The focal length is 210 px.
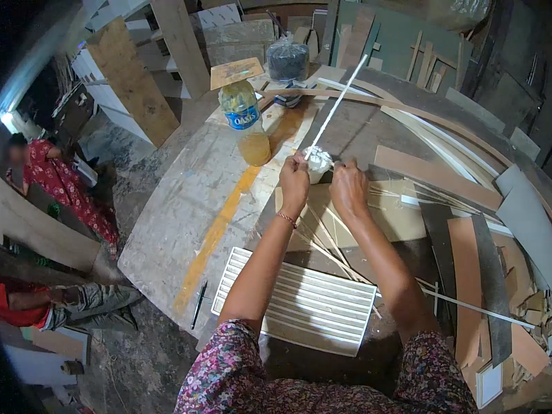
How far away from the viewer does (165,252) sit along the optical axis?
58.0cm

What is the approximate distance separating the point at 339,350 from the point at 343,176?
0.35m

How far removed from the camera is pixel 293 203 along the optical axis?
0.36 metres

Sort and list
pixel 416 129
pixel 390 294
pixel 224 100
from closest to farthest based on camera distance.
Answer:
pixel 390 294, pixel 224 100, pixel 416 129

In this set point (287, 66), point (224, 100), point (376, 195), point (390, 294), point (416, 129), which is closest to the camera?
point (390, 294)

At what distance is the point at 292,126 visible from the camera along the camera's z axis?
699mm

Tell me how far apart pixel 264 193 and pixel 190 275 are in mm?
316

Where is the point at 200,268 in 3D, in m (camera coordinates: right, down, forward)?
(-0.210, 0.166, 0.543)

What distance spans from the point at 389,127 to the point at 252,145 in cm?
43.6

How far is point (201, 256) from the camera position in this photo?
555mm

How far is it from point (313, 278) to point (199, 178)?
47.4 cm

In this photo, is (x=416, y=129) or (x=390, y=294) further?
(x=416, y=129)

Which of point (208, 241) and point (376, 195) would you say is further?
point (208, 241)

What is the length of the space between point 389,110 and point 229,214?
0.63m

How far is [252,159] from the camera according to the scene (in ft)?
2.02

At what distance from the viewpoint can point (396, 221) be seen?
1.466 feet

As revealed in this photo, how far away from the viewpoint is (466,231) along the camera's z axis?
34.8 centimetres

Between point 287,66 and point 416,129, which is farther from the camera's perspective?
point 287,66

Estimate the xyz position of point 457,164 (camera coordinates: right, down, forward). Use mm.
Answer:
(576, -146, 486)

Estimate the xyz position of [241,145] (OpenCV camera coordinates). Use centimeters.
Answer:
(-10.1, -17.2, 57.8)

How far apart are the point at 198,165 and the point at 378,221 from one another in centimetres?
59.0

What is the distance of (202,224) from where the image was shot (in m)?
0.60

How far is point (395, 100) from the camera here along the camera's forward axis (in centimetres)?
61.9
